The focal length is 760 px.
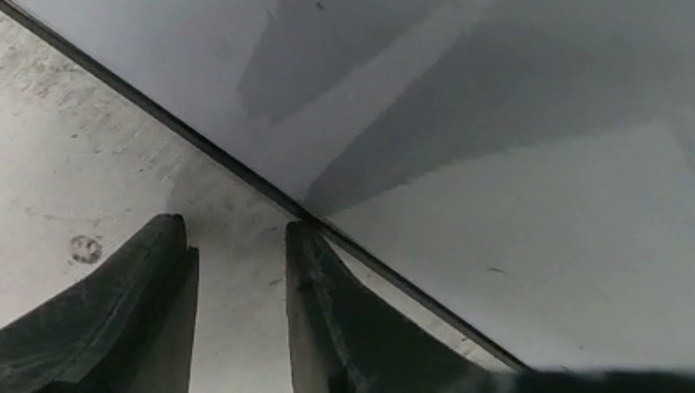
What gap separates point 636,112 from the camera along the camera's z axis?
14.8 centimetres

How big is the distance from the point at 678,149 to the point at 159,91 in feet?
0.327

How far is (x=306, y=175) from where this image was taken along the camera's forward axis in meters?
0.147

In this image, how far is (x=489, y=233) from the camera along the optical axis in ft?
0.514

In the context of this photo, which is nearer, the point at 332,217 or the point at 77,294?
the point at 77,294

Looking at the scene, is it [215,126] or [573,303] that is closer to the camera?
[215,126]

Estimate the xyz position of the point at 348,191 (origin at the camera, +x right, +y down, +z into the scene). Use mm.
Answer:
(0, -1, 150)

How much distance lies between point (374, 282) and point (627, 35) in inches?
2.67

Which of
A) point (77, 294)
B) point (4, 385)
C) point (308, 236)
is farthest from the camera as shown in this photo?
point (308, 236)

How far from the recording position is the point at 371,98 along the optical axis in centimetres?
14.1

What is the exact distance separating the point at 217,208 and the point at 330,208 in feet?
0.074

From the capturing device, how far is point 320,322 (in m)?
0.092

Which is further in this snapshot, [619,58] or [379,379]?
[619,58]

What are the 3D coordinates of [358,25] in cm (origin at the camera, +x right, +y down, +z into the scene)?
(0.2, -3.1, 13.5)

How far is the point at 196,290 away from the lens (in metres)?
0.151

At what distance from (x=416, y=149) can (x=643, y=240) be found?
0.052 metres

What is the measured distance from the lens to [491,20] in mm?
137

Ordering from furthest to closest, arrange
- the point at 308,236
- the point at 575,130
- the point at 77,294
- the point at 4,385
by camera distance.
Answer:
1. the point at 575,130
2. the point at 308,236
3. the point at 77,294
4. the point at 4,385

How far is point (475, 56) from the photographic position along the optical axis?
14.0cm

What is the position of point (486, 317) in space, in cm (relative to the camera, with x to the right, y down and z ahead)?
(2.9, 2.5, 16.6)

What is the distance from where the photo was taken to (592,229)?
6.24 inches

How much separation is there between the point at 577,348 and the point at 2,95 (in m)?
0.130
